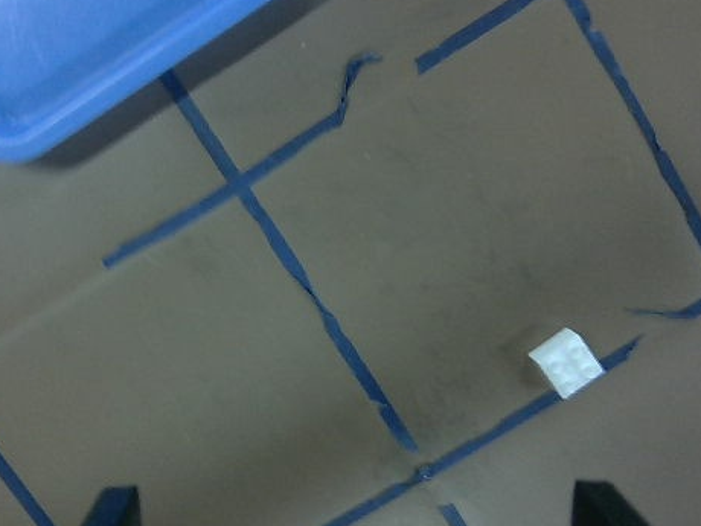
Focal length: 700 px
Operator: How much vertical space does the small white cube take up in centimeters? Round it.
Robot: 2 centimeters
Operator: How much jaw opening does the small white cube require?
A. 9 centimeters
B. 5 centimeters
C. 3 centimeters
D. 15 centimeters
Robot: C
